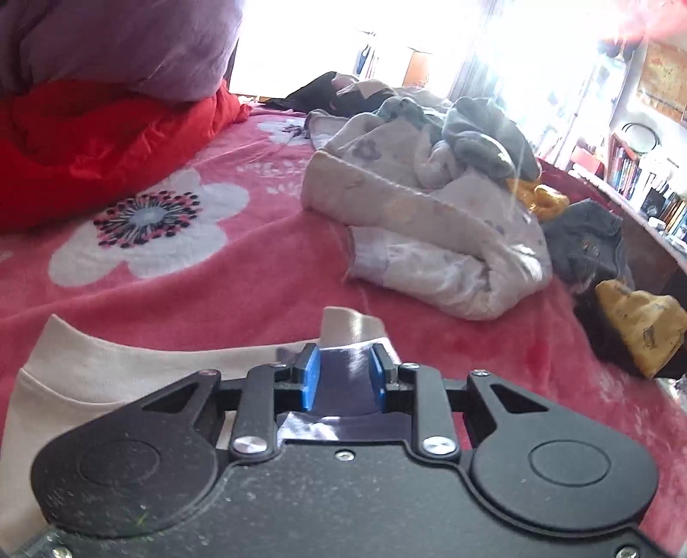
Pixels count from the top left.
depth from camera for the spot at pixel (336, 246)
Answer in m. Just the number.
0.306
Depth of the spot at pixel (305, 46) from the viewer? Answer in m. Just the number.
2.459
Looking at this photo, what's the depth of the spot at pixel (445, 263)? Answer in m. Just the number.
0.287
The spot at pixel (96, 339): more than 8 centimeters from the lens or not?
yes
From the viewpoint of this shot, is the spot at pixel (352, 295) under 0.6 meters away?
yes
